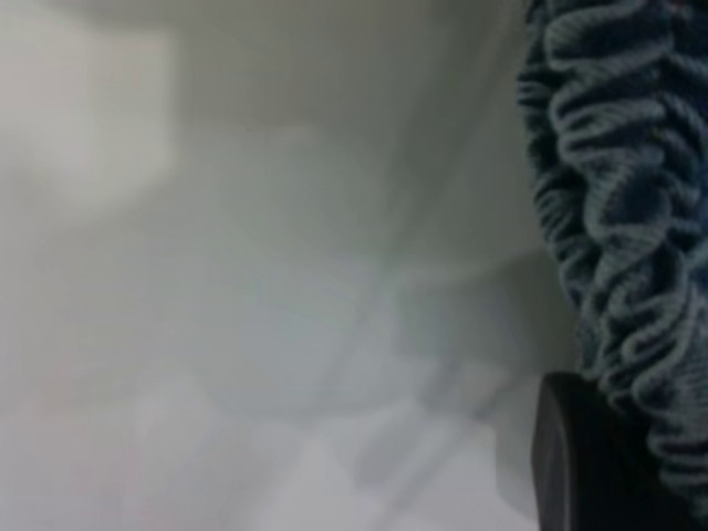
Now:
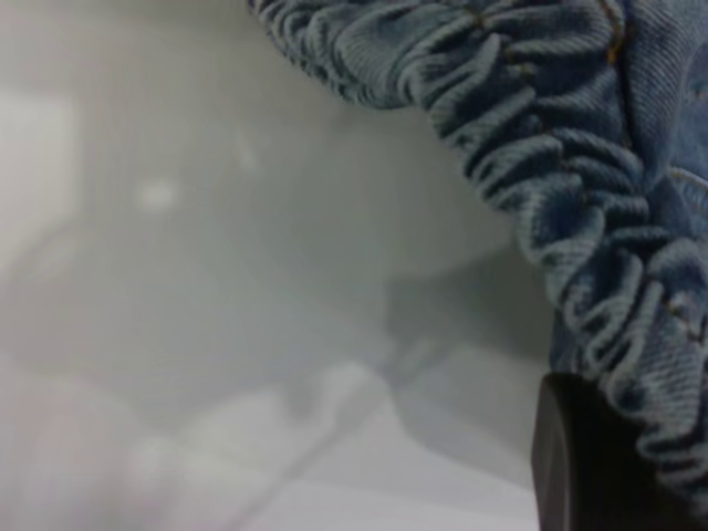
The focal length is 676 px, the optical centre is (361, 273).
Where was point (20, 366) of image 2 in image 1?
out of view
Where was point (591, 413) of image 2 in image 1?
on the gripper
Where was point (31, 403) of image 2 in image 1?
out of view
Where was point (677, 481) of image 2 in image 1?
on the gripper
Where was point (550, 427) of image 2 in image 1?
on the gripper
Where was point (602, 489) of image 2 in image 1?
on the gripper
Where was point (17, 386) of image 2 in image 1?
out of view
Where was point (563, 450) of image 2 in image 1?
on the gripper
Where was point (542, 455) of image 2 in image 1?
on the gripper
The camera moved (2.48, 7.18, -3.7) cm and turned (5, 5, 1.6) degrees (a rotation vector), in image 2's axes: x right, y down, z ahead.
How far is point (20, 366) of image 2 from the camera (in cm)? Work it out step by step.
In image 1: out of view, so can't triangulate
Depth ~ 20.4 cm
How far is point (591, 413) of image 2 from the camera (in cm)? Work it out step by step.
In image 1: it moves with the camera, so can't triangulate
Depth ~ 10.9 cm
